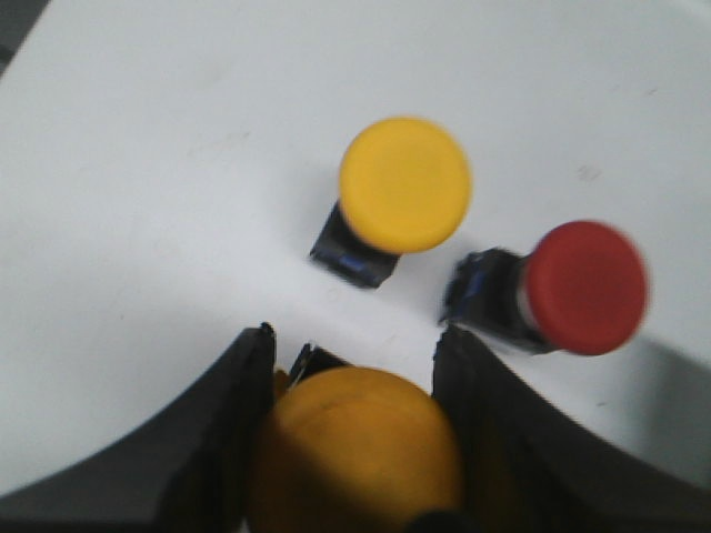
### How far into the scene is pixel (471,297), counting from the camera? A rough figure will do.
0.20 m

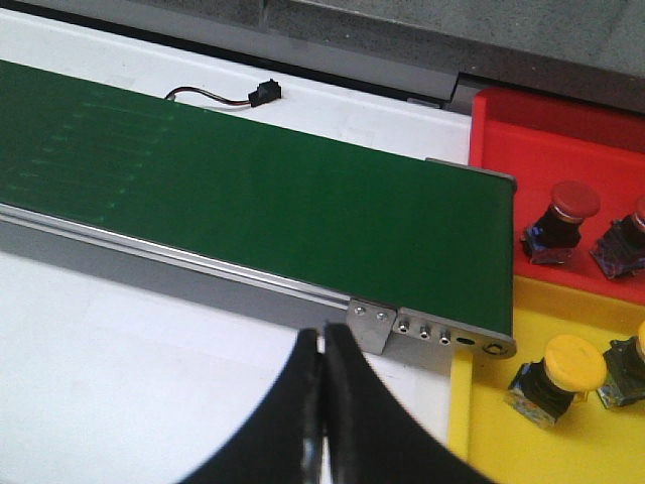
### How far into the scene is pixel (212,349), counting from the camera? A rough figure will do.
0.38 m

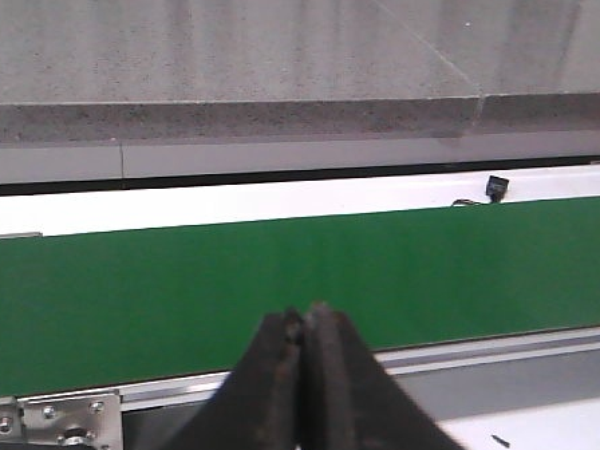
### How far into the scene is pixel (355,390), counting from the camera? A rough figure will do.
0.09 m

